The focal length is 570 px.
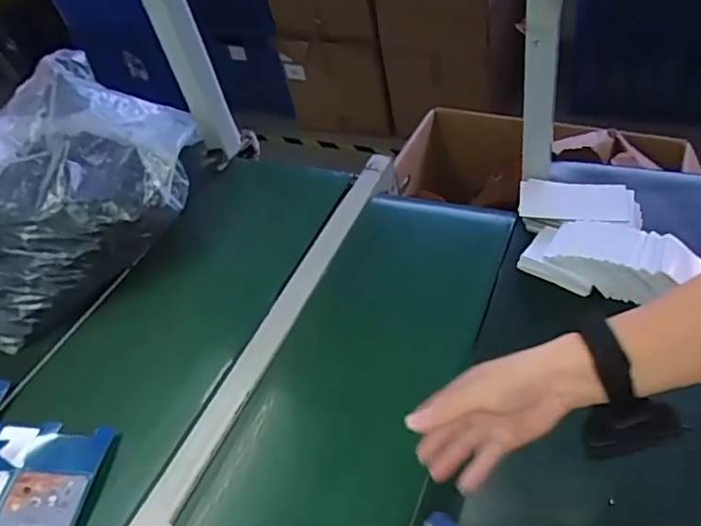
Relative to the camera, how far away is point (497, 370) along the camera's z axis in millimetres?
417

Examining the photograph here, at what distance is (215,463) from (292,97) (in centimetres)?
166.6

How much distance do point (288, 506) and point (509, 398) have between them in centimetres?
35.4

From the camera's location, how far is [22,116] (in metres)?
0.936

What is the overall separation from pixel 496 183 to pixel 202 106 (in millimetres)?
703

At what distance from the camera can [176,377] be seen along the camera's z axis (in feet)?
3.366

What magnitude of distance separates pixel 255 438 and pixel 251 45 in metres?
1.615

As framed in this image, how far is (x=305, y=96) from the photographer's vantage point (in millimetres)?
2101

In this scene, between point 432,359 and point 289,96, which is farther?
point 289,96

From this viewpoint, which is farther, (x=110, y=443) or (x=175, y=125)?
(x=175, y=125)

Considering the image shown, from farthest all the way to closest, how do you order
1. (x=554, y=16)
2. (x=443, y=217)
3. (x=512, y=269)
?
(x=443, y=217) > (x=512, y=269) > (x=554, y=16)

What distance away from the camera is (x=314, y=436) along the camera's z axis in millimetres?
687

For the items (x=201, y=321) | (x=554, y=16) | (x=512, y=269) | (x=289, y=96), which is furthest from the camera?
(x=289, y=96)

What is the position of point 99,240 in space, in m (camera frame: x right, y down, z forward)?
(-0.322, -0.032, 0.831)

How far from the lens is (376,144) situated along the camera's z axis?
2.155 meters

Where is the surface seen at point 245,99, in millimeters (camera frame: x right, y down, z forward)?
(-351, -580, 2104)

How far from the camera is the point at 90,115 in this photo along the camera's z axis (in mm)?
902

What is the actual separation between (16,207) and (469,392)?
67.7 cm

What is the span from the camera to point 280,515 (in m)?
0.654

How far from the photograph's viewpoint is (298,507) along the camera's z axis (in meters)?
0.657

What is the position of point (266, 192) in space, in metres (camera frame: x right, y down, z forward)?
(-0.135, -0.123, 1.028)

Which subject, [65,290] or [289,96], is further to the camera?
[289,96]

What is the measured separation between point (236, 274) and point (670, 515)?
0.744m
